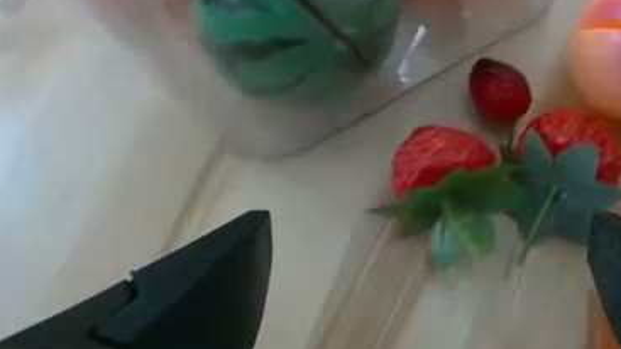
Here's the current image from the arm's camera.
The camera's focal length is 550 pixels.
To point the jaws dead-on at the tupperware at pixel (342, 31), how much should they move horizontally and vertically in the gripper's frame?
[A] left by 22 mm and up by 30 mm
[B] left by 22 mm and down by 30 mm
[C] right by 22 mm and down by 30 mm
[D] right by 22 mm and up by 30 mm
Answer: [A]
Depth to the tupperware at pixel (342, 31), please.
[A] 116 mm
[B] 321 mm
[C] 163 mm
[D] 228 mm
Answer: [C]
